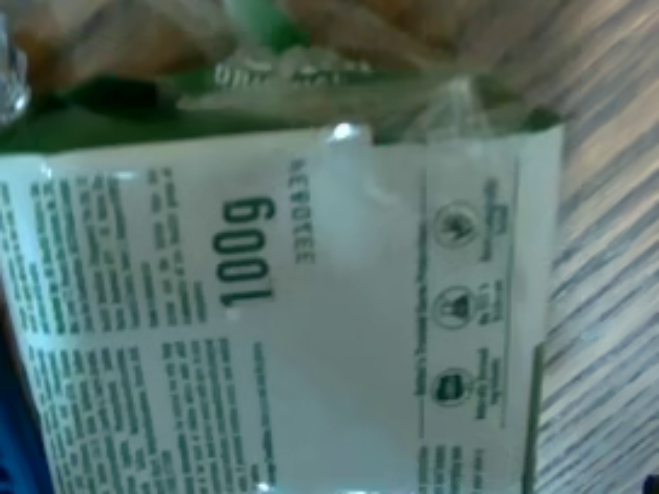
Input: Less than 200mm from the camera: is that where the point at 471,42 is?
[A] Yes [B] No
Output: A
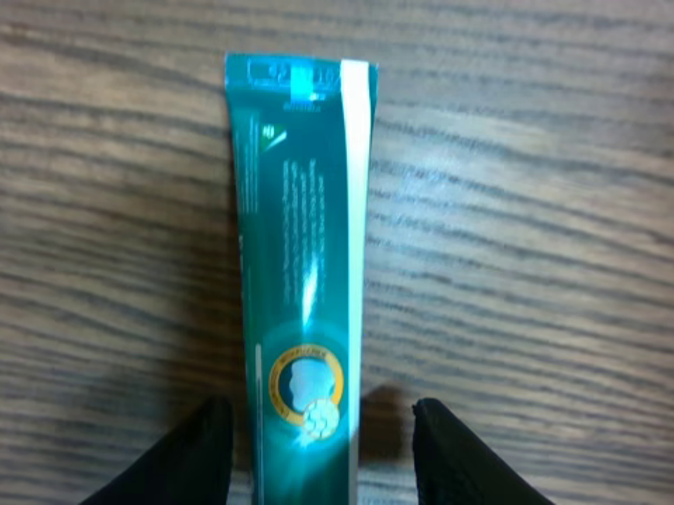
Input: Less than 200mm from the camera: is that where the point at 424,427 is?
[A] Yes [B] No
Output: A
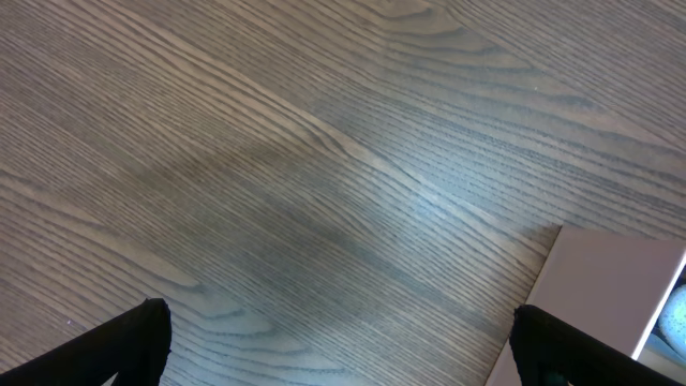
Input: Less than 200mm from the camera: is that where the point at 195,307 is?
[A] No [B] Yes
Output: A
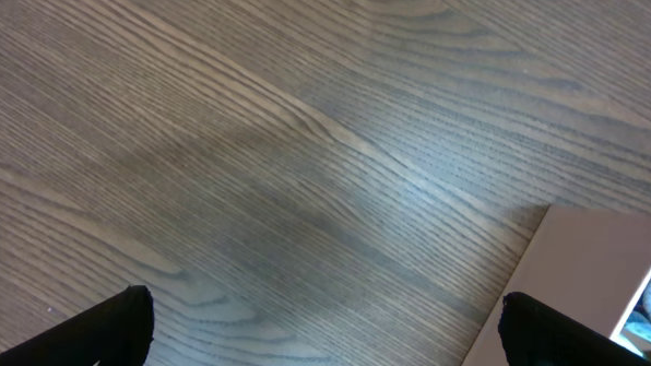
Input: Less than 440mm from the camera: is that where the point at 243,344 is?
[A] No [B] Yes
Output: B
